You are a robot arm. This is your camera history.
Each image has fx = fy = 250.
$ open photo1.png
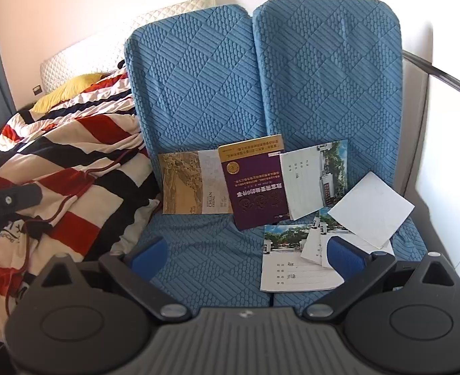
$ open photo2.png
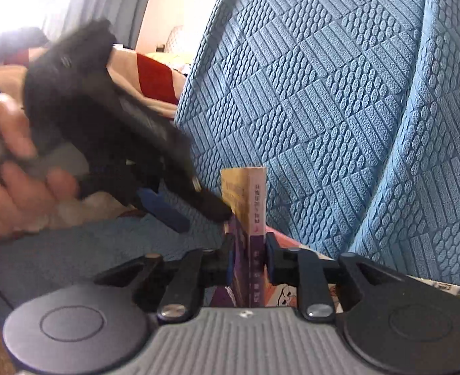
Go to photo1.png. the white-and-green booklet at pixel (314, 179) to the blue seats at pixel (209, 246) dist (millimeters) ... 293
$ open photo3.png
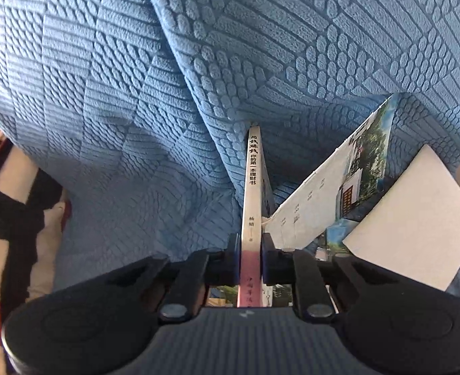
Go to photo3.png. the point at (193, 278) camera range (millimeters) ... 75
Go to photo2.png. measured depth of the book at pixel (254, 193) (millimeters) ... 114
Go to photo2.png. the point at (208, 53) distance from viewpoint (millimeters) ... 359
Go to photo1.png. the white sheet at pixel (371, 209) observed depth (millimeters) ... 531
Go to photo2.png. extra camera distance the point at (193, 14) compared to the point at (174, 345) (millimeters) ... 1792
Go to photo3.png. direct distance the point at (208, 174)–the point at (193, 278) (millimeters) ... 261
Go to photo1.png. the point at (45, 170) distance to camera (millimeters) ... 567
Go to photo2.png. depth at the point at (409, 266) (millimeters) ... 193
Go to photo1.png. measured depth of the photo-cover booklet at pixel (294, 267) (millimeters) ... 483
